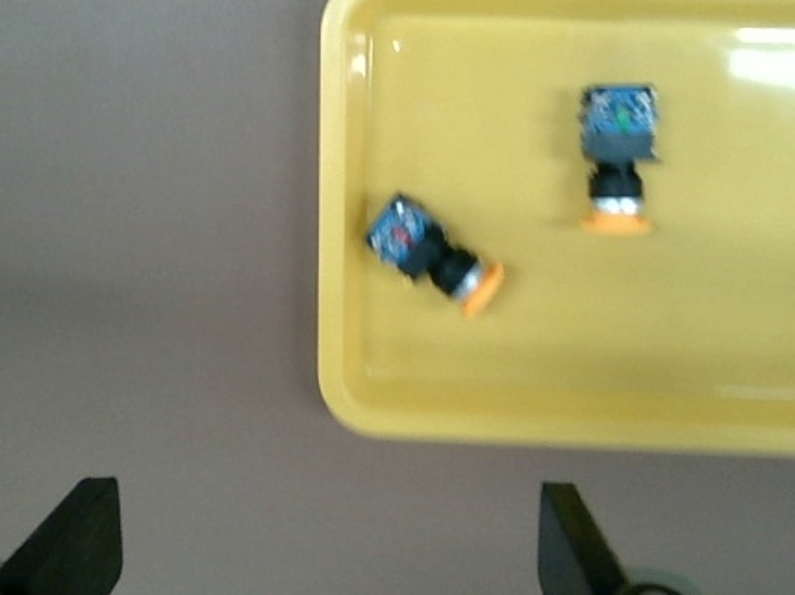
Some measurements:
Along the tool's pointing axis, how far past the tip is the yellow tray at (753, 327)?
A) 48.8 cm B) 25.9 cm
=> B
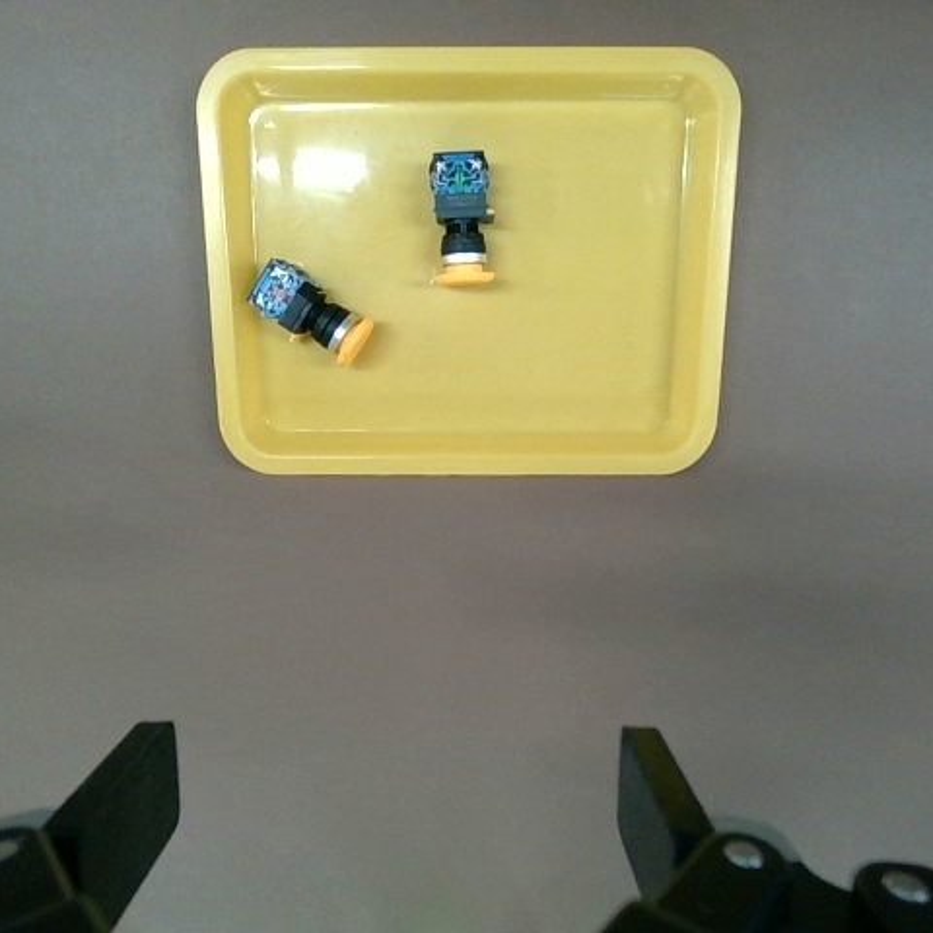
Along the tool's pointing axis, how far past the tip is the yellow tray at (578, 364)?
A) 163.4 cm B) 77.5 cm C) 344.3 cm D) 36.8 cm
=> D
